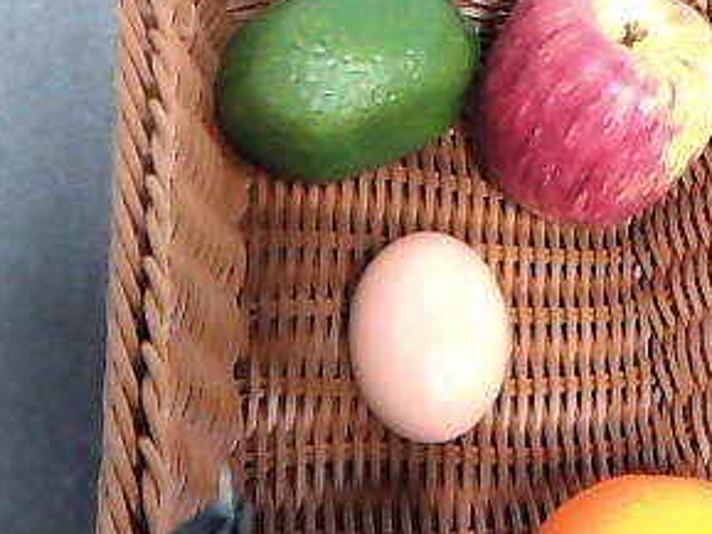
[request] Please tell me whether the egg or the basket is farther from the camera.
[reply] the basket
[request] width of the egg?
[reply] 0.042 m
